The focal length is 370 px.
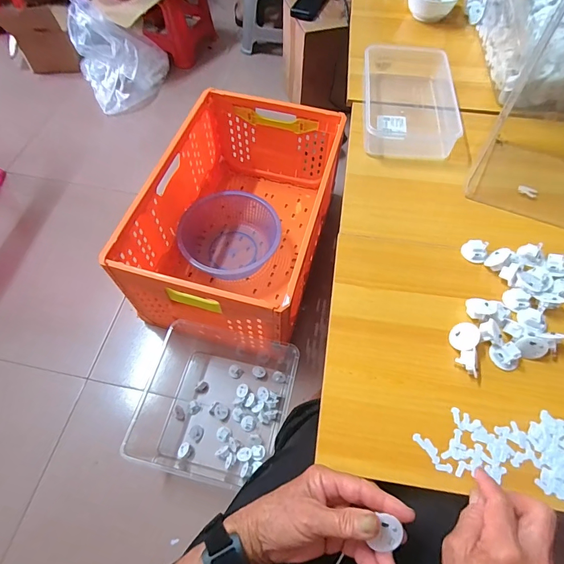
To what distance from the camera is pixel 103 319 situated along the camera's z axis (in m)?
1.391

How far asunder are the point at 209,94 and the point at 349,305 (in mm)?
813

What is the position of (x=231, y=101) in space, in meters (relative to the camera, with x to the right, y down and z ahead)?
(-0.141, -0.500, 1.018)

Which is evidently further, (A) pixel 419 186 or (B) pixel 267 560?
(A) pixel 419 186

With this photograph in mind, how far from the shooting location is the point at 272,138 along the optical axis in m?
1.105

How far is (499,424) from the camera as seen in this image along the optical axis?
39.2 cm

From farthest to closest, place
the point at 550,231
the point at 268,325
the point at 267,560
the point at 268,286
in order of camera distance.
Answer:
the point at 268,286 → the point at 268,325 → the point at 550,231 → the point at 267,560

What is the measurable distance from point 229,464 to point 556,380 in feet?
2.135

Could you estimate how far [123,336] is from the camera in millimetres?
978

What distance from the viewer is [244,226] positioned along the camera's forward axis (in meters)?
1.128

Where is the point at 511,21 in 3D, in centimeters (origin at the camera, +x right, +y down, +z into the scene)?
(37.9, -43.1, 60.7)

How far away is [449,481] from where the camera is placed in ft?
1.194

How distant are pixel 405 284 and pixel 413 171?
0.672ft

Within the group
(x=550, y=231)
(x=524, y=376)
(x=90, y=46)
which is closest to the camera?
(x=524, y=376)

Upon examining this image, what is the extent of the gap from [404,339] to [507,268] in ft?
0.538

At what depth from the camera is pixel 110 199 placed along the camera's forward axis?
4.501 ft

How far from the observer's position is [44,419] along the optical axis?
4.405 feet

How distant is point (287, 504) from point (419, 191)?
0.456m

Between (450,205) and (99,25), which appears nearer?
(450,205)

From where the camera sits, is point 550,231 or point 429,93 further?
point 429,93

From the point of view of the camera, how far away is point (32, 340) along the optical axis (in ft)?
3.973

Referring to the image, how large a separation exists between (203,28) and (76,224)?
1002mm

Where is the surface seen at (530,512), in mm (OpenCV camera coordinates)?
(208, 193, 308)
